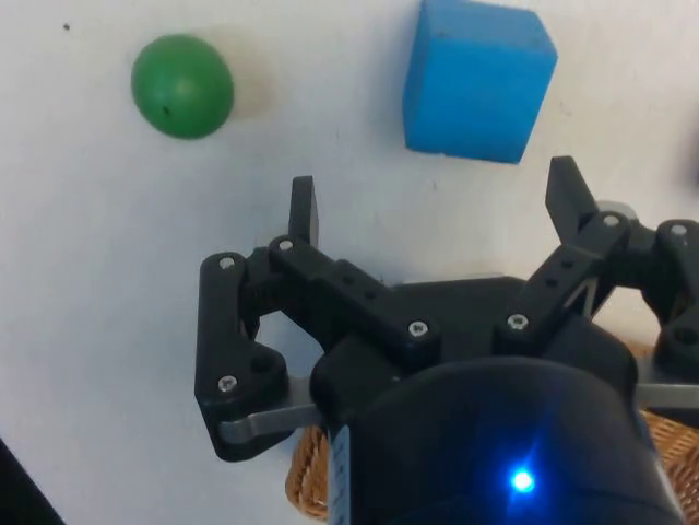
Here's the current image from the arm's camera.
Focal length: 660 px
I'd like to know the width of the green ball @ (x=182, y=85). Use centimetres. 4.3 centimetres.
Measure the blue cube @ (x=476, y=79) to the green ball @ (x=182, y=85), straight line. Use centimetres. 11.9 centimetres.
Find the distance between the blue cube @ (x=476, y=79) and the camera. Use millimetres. 256 millimetres.
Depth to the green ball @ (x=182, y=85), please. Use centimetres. 27.5 centimetres.
